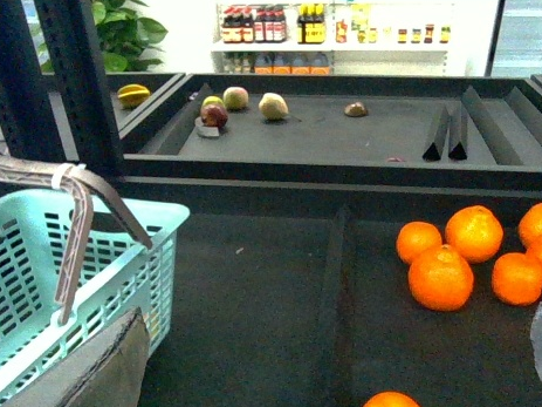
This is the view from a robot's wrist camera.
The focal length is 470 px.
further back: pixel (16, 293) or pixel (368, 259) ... Pixel (368, 259)
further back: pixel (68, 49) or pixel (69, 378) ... Pixel (68, 49)
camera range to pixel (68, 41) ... 87.1 centimetres
